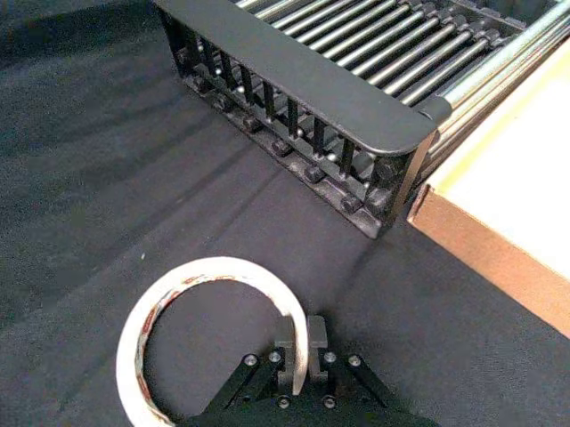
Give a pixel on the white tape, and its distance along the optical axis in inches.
column 215, row 267, 7.8 inches

